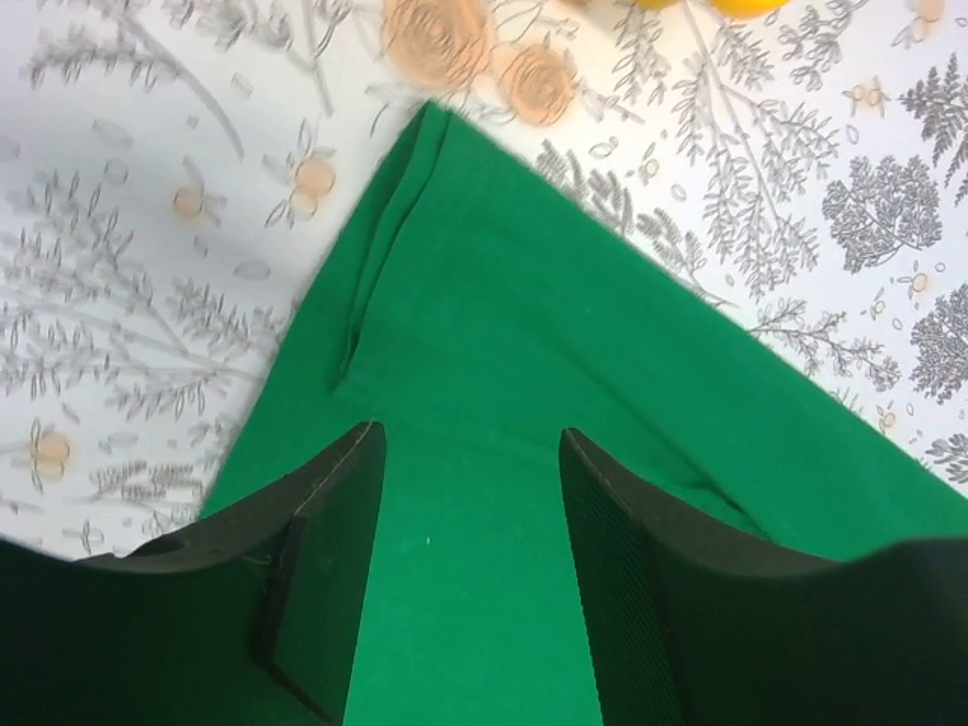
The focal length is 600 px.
end effector tip to the green cloth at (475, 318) distance (millimeters): 88
